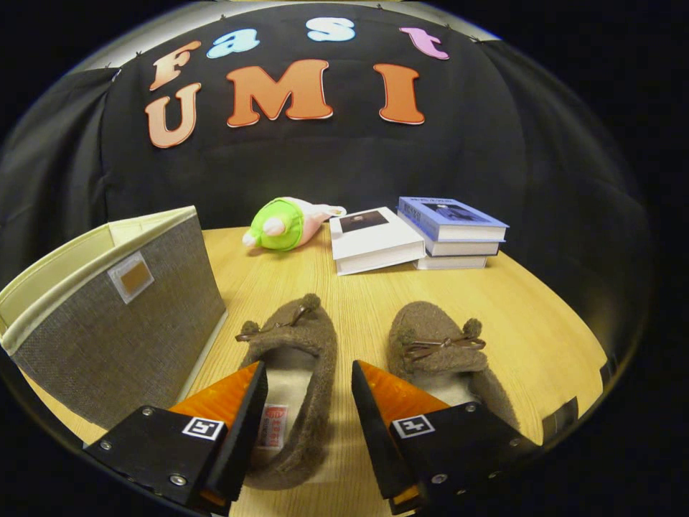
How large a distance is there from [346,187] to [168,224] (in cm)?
64.8

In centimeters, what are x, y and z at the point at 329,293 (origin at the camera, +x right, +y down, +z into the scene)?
(-2.1, 5.9, 34.7)

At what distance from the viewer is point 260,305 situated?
31.7cm

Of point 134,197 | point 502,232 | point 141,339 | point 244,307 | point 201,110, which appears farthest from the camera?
point 134,197

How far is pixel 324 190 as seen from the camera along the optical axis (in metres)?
0.745

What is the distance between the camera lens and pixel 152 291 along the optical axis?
0.139m

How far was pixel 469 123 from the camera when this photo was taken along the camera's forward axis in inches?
24.60

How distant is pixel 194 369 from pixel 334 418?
154 millimetres

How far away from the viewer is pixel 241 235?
65.6cm

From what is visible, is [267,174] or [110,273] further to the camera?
[267,174]

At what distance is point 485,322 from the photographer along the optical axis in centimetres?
25.9

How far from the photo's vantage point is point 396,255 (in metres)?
0.397

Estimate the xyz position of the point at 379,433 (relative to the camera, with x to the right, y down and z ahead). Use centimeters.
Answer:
(1.7, 7.7, 6.7)

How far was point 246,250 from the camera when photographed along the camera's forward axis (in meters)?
0.527

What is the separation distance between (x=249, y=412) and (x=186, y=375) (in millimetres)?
154

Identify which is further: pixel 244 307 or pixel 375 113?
pixel 375 113

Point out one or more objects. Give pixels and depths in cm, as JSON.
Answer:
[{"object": "wooden table", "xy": [361, 286], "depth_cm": 36.2}, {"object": "grey fabric storage box", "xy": [123, 322], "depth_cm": 10.2}, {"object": "white book", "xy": [375, 240], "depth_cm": 41.9}]

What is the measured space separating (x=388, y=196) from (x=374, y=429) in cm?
77.2
